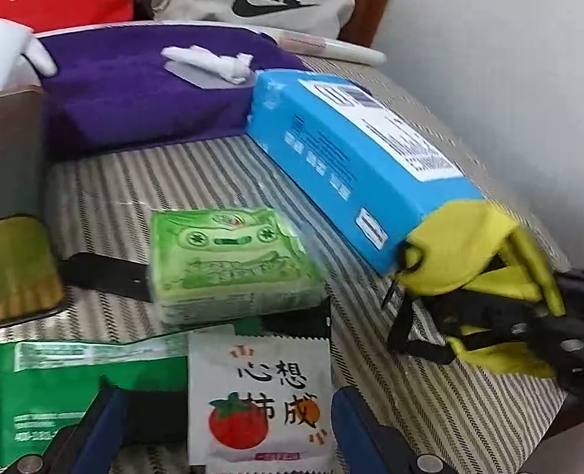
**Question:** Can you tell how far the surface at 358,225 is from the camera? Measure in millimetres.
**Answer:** 210 mm

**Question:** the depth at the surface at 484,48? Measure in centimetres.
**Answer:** 52 cm

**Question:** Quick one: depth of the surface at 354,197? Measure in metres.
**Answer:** 0.21 m

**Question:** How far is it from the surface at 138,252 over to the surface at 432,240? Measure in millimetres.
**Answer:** 143 mm

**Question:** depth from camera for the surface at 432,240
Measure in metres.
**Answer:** 0.16 m

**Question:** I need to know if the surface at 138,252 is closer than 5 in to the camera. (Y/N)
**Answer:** N

